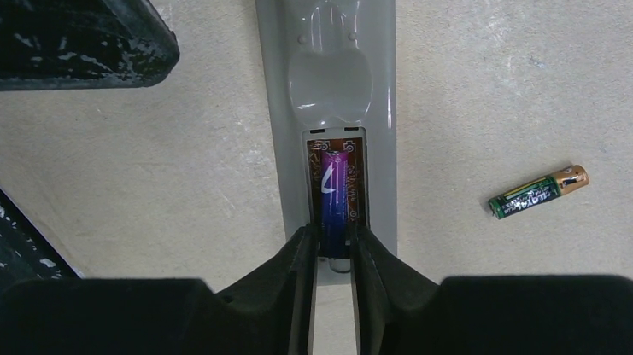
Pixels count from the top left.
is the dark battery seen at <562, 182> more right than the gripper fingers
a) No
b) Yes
b
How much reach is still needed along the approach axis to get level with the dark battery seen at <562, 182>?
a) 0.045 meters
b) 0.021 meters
b
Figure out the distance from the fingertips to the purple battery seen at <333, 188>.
0.016 meters.
